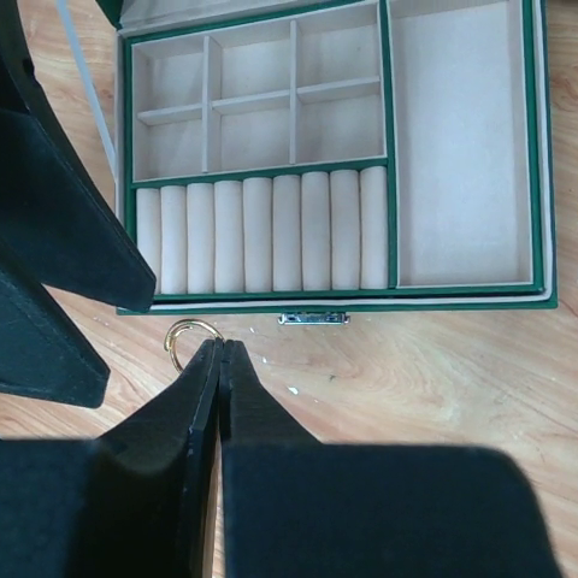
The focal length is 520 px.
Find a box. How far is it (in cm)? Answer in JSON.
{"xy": [276, 90], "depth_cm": 29.4}
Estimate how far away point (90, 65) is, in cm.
38.1
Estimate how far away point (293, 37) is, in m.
0.276
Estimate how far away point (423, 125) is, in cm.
27.1
